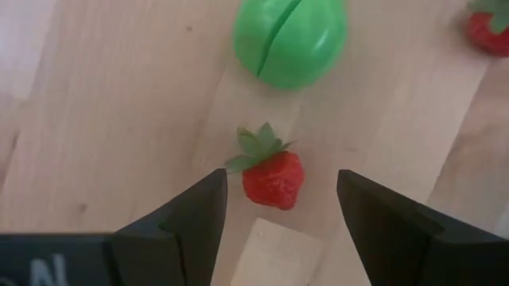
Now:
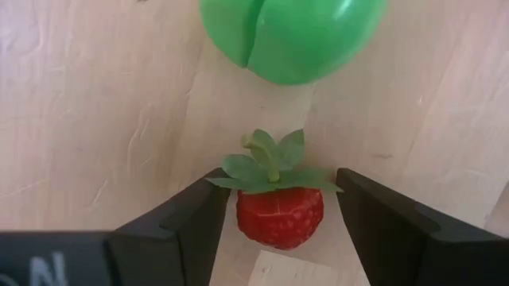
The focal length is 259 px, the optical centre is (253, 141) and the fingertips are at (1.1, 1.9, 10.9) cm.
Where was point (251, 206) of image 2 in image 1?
[252, 174]
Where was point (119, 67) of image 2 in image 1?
[169, 71]
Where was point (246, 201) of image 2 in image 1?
[249, 172]
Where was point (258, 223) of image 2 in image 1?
[258, 186]
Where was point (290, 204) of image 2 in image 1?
[278, 167]
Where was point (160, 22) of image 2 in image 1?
[201, 44]
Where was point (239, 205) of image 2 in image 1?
[244, 176]
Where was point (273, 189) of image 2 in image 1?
[266, 157]
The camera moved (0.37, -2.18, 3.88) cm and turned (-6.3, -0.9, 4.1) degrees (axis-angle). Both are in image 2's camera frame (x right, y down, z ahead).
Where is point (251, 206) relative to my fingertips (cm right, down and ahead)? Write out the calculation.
Same point in image 1: (252, 174)
Lens distortion: small
With the camera's turn undone = (252, 174) rotated by (6.3, 0.9, -4.1) degrees = (257, 145)
Shift in y = 145 - 206 = -61 px
Pixels from centre = 145 - 141 = 4 px
Depth = (focal length * move down - pixels from centre * move ahead) / shift = (259 * (-2.18) - 4 * 3.88) / (-61) = (-564.62 - 15.52) / (-61) = -580.14 / (-61) = 9.5 cm
Right of the camera = (x - centre x) * depth / focal length = (251 - 253) * 9.5 / 259 = -0.1 cm
Down from the camera = (y - centre y) * depth / focal length = (206 - 141) * 9.5 / 259 = 2.4 cm
Offset = (right, down, depth) - fingertips = (-0.1, 2.4, 9.5) - (1.1, 1.9, 10.9) = (-1.2, 0.5, -1.4) cm
Between the fingers? yes
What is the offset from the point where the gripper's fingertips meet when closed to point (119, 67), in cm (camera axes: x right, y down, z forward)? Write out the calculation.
Same point in image 1: (169, 71)
Lens distortion: small
With the camera's turn undone = (169, 71) rotated by (6.3, 0.9, -4.1) degrees = (165, 46)
Shift in x = 165 - 119 = 46 px
Pixels from centre = 165 - 253 = -88 px
Depth = (focal length * move right - pixels from centre * move ahead) / shift = (259 * 0.37 - (-88) * 3.88) / 46 = (95.83 - (-341.44)) / 46 = 437.27 / 46 = 9.5 cm
Right of the camera = (x - centre x) * depth / focal length = (119 - 253) * 9.5 / 259 = -4.9 cm
Down from the camera = (y - centre y) * depth / focal length = (67 - 141) * 9.5 / 259 = -2.7 cm
Offset = (right, down, depth) - fingertips = (-4.9, -2.7, 9.5) - (1.1, 1.9, 10.9) = (-6.0, -4.6, -1.4) cm
Between the fingers? no
